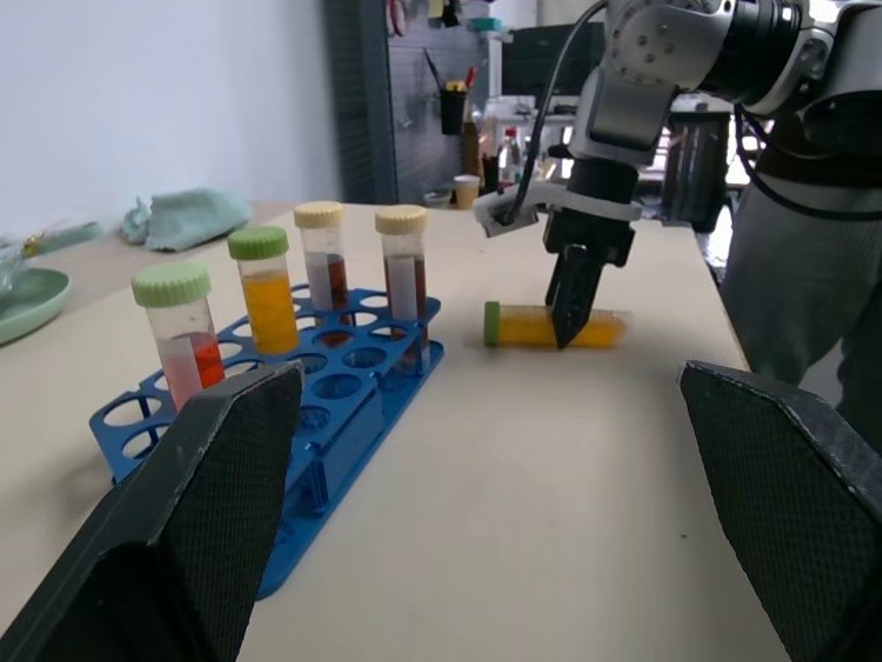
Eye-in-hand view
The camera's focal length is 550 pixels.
<question>If this photo were printed on clear film and viewed from the front, would the green cap at (163, 286) be on the right or left of the yellow tube?</question>
<answer>Left.</answer>
<question>Suppose a radar at the camera lens pinged once. Would the echo off the green cap at (163, 286) arrive before the echo off the yellow tube?</question>
<answer>Yes.</answer>
<question>To stop the yellow tube from being pushed sideways into the green cap at (163, 286), which side of the yellow tube should a stopper go on, right or left, as the camera sees it?</question>
<answer>Left.</answer>
<question>In a depth image where larger numbers mean farther from the camera, which would have the larger value, the yellow tube or the green cap at (163, 286)?</question>
<answer>The yellow tube.</answer>
